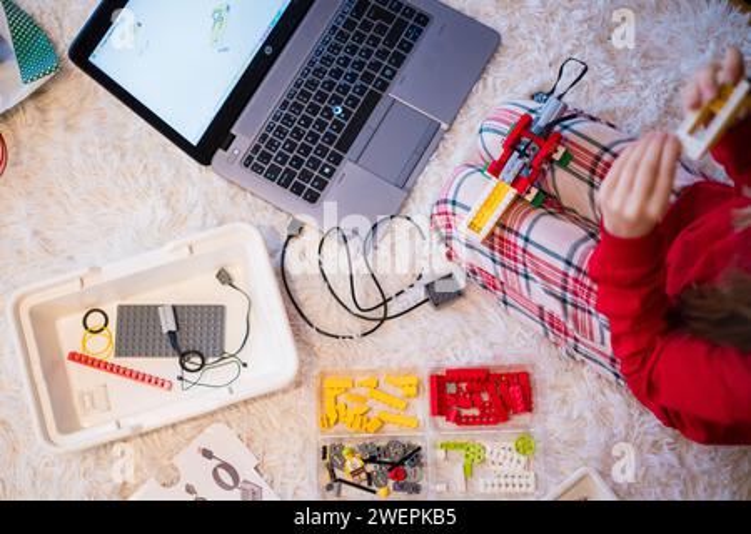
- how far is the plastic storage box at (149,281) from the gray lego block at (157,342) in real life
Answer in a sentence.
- The distance separating the gray lego block at (157,342) and the plastic storage box at (149,281) is roughly 74 mm.
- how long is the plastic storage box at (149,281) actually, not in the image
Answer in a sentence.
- The object referred to as the plastic storage box at (149,281) is roughly 309 mm long.
